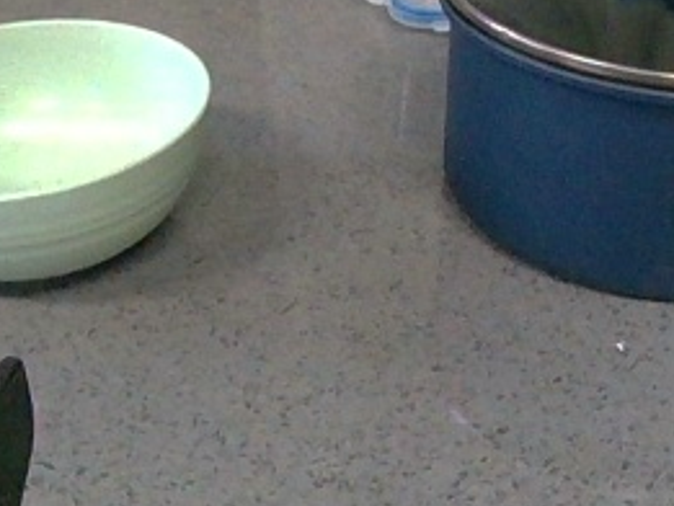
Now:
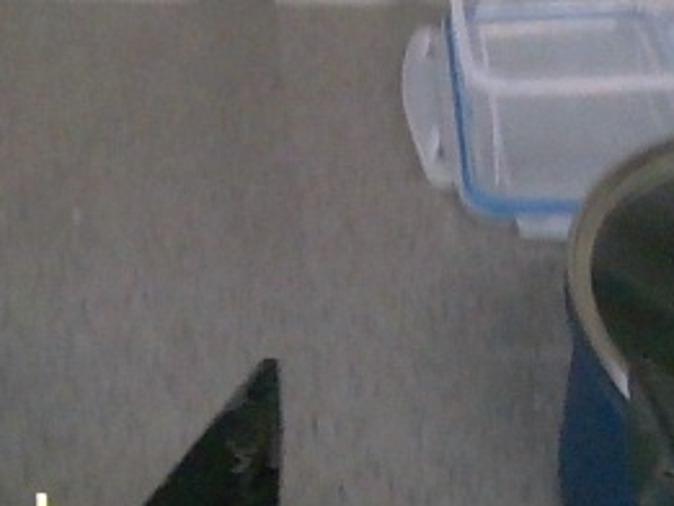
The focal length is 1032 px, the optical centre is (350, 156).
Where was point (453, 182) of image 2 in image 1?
[384, 3]
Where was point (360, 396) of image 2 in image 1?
[295, 123]
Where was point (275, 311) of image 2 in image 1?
[231, 78]
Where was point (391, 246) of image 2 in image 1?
[330, 44]
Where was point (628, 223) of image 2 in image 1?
out of view
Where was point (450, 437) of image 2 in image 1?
[364, 145]
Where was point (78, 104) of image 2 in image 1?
out of view
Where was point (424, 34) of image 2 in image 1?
out of view
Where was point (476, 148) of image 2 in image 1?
out of view
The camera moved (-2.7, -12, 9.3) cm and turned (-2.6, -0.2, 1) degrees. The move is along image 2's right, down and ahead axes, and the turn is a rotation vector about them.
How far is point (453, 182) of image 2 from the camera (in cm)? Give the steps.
In image 1: (384, 3)
Lens distortion: small
Without the rotation = (384, 3) rotated by (2.6, 0.2, -1) degrees = (385, -46)
Disparity in y = -46 - 182 = -228 px
Pixels from centre = -46 - 156 = -202 px
Depth = (focal length * move down - pixels from centre * move ahead) / disparity = (1032 * (-12) - (-202) * 9.3) / (-228) = (-12384 - (-1878.6)) / (-228) = -10505.4 / (-228) = 46.1 cm
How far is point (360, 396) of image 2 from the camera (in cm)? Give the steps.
In image 1: (295, 123)
Lens distortion: small
Without the rotation = (295, 123) rotated by (2.6, 0.2, -1) degrees = (298, 77)
Disparity in y = 77 - 396 = -319 px
Pixels from centre = 77 - 156 = -79 px
Depth = (focal length * move down - pixels from centre * move ahead) / disparity = (1032 * (-12) - (-79) * 9.3) / (-319) = (-12384 - (-734.7)) / (-319) = -11649.3 / (-319) = 36.5 cm
